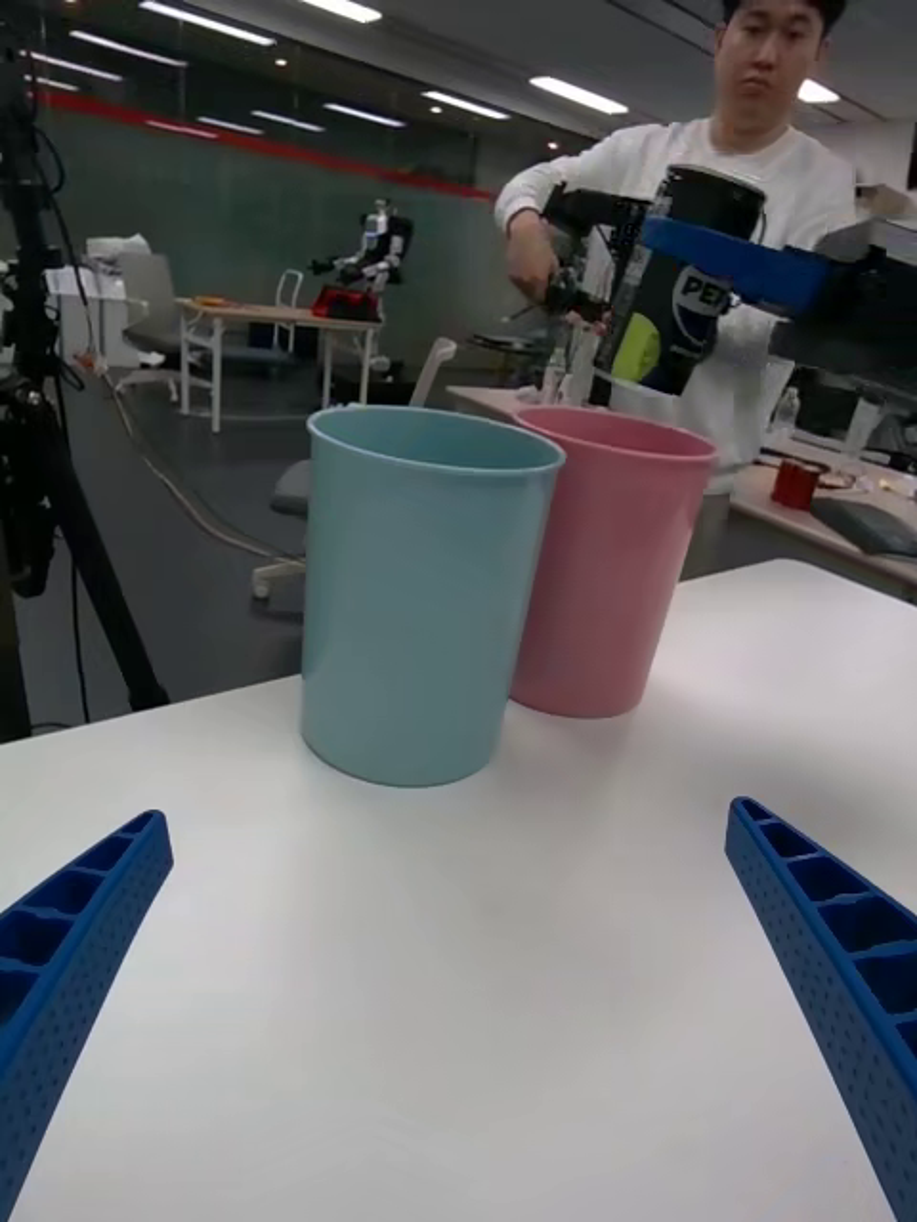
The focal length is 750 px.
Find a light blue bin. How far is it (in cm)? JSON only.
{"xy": [421, 562], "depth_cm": 38.6}
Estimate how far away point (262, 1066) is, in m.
0.287
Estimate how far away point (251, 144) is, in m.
4.874
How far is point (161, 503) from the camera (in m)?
3.140
